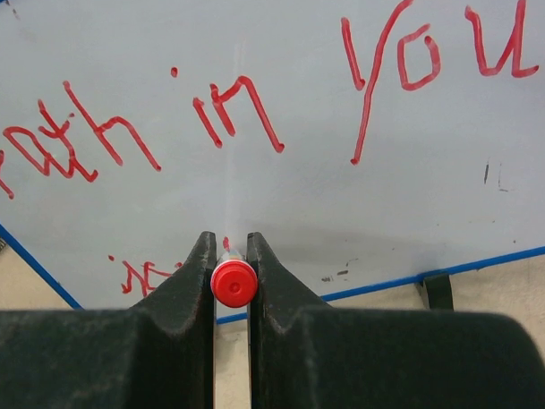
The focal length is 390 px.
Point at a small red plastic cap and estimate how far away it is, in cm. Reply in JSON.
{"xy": [234, 276], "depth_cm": 9.2}
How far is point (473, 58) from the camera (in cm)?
14.7
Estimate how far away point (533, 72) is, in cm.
14.9
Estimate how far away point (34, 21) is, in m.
0.14
